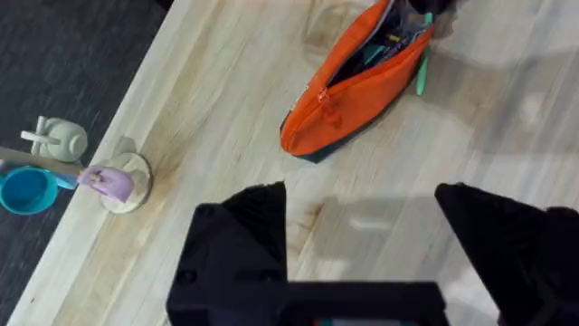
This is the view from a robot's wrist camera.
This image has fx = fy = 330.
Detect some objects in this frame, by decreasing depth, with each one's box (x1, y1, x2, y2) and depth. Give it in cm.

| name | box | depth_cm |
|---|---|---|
| green pen | [416, 13, 433, 95] | 42.9 |
| orange pencil case | [280, 0, 432, 162] | 42.3 |
| white cup | [21, 117, 88, 162] | 41.5 |
| blue cup | [0, 167, 58, 216] | 39.8 |

